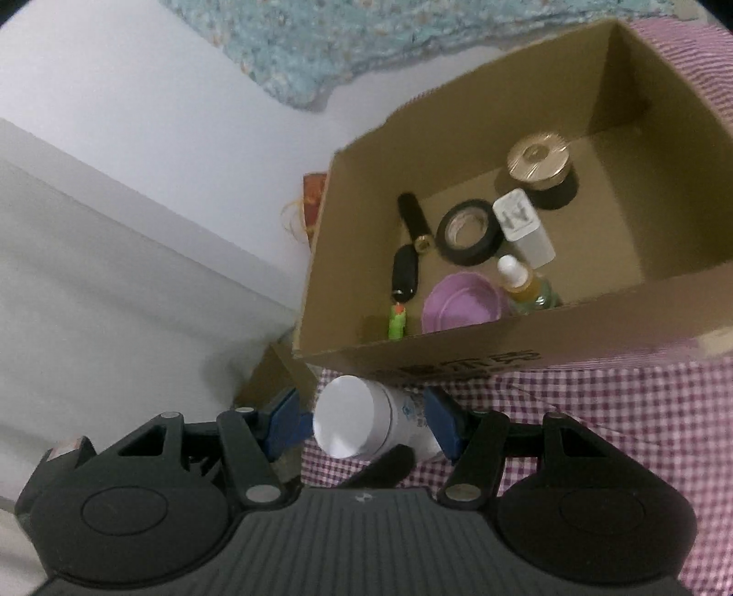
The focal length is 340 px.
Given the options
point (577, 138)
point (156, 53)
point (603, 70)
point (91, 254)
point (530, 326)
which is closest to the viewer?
point (530, 326)

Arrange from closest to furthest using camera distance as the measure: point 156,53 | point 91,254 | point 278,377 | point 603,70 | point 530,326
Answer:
point 530,326 → point 603,70 → point 156,53 → point 91,254 → point 278,377

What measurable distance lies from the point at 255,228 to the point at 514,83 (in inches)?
29.83

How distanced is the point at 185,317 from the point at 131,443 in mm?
1086

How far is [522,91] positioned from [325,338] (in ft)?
0.880

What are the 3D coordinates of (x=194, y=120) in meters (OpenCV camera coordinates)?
(-0.449, -0.509, 0.718)

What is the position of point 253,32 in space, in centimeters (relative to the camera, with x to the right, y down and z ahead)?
(-32.4, -82.2, 71.1)

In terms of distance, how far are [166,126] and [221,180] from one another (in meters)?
0.219

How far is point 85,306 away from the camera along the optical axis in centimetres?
77.4

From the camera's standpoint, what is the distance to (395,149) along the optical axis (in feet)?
1.026

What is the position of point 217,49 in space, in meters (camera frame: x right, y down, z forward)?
(-0.450, -0.811, 0.747)

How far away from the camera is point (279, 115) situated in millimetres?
915

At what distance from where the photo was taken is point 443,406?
4.05 inches

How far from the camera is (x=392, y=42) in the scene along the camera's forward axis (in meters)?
0.712

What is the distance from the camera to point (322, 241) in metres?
0.276

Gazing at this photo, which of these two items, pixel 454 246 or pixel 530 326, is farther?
pixel 454 246

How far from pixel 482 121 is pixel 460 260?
134 mm

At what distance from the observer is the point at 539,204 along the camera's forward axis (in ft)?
0.845

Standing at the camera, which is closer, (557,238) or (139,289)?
(557,238)

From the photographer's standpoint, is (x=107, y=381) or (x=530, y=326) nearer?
(x=530, y=326)

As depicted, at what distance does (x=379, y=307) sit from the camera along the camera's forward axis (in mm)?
317

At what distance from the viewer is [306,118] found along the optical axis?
3.253 feet

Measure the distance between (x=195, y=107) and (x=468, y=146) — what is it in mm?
800
